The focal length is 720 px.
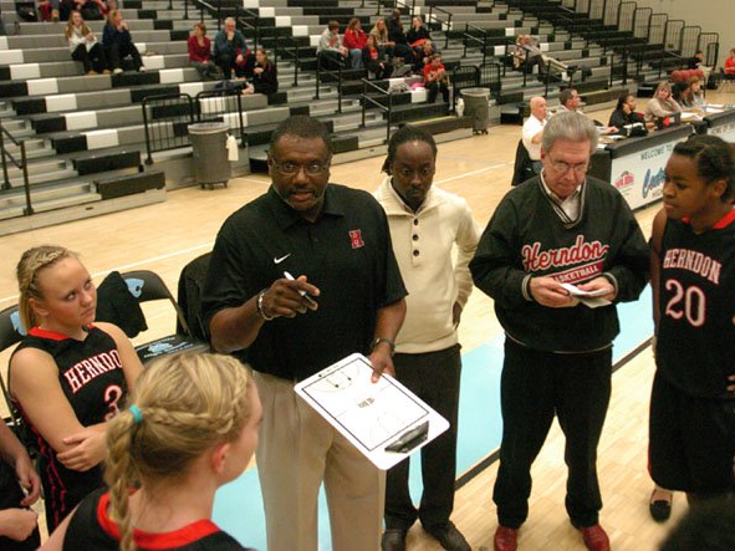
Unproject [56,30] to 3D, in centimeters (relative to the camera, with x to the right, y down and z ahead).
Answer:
(-548, -432, 1271)

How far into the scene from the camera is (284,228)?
231 centimetres

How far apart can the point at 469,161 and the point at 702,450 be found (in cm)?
1016

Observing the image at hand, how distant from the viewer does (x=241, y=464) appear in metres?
1.50

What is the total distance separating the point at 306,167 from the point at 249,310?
49 cm

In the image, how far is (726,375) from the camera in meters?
2.55

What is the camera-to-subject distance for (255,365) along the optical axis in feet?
8.00

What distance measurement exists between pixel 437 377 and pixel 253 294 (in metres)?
0.98

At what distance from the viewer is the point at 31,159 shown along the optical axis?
32.8 feet

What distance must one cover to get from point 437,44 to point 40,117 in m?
12.4

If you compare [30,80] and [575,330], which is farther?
[30,80]

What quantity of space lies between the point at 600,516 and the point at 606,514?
0.11 feet

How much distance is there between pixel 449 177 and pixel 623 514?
8156 mm

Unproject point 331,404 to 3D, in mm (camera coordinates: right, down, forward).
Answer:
(-112, 400, 2236)

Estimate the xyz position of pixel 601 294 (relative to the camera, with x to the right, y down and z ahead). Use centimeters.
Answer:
(86, 7, 268)

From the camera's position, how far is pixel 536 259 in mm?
2806

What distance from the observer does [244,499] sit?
359cm

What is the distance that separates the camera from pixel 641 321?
5830 mm

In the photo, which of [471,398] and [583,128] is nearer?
[583,128]

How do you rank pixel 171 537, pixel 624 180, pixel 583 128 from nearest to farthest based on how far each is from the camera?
pixel 171 537 → pixel 583 128 → pixel 624 180

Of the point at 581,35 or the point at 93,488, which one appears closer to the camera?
the point at 93,488

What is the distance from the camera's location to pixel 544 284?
2645 mm

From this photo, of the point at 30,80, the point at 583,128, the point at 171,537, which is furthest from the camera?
the point at 30,80
